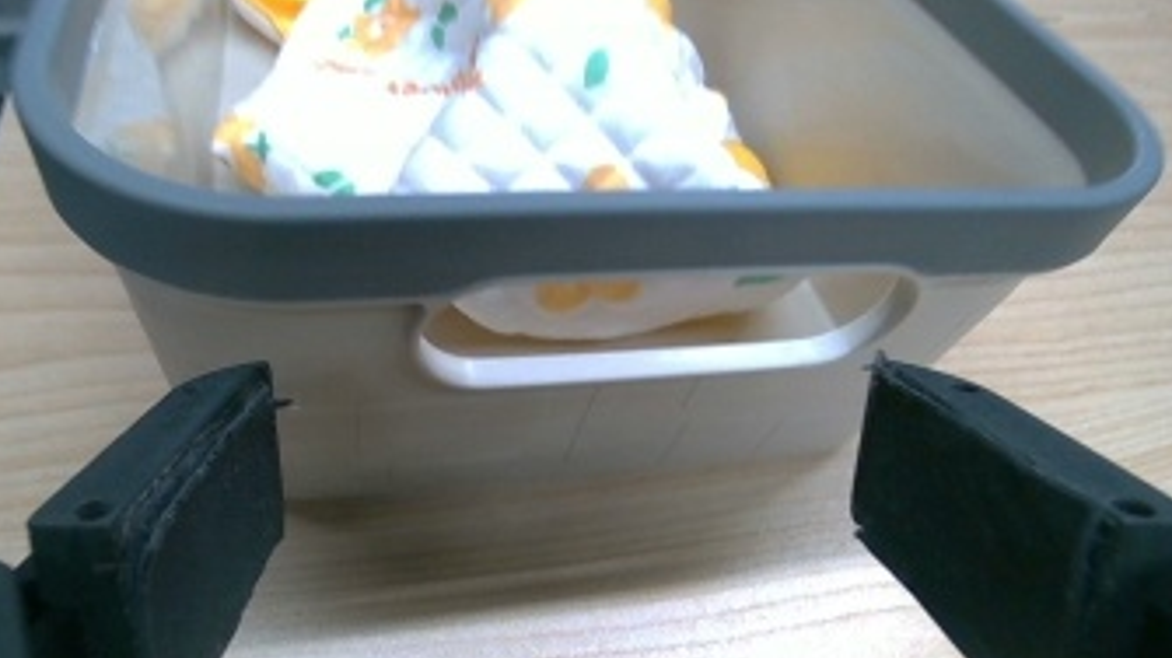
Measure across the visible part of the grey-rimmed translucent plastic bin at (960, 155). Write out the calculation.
Real size: about 16.3 cm
Edge pixels: (64, 218), (1121, 218)
Size in pixels = 1121 - 64 = 1057 px
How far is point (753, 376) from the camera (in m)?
0.143
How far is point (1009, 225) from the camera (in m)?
0.118
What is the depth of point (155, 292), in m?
0.112
